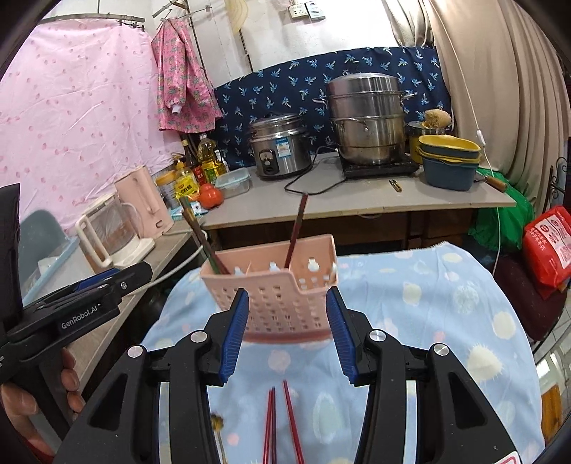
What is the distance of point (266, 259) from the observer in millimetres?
328

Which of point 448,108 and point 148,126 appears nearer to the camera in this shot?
point 448,108

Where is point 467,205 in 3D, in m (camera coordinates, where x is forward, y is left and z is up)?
(0.479, -0.525, 0.100)

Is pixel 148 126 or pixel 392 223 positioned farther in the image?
pixel 148 126

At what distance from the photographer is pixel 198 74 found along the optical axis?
812 millimetres

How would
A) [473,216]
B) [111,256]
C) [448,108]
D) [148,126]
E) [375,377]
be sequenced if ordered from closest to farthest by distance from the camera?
[375,377], [111,256], [473,216], [448,108], [148,126]

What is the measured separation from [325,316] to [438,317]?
0.185 meters

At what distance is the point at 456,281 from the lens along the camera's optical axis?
0.292m

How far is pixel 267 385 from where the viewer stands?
26.9 centimetres

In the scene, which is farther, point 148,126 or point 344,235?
point 148,126

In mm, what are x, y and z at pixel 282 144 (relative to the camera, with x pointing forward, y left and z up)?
(810, 17, 374)

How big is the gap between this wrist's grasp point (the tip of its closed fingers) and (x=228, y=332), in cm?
5.3

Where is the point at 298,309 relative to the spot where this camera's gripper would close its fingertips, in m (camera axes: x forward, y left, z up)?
(0.161, -0.014, -0.058)

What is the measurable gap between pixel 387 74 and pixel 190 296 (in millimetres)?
1176

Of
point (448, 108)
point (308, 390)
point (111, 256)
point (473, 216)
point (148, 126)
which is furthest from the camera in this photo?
point (148, 126)

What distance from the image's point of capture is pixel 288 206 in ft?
2.216

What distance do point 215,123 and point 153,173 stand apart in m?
0.411

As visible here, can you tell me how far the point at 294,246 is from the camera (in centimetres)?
29.9

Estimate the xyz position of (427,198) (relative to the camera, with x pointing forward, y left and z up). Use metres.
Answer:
(0.542, -0.408, 0.120)

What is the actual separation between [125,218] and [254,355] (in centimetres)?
56.6

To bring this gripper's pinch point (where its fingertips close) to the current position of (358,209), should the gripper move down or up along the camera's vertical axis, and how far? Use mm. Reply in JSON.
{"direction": "up", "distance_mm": 118}

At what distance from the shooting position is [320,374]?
0.873 feet

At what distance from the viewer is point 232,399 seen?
0.845 ft

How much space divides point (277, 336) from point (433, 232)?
2.214ft

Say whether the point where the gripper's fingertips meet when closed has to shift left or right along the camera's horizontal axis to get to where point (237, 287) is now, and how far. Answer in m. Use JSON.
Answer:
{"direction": "left", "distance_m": 0.066}

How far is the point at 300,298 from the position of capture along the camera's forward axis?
0.276 metres

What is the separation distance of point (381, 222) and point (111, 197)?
2.812 ft
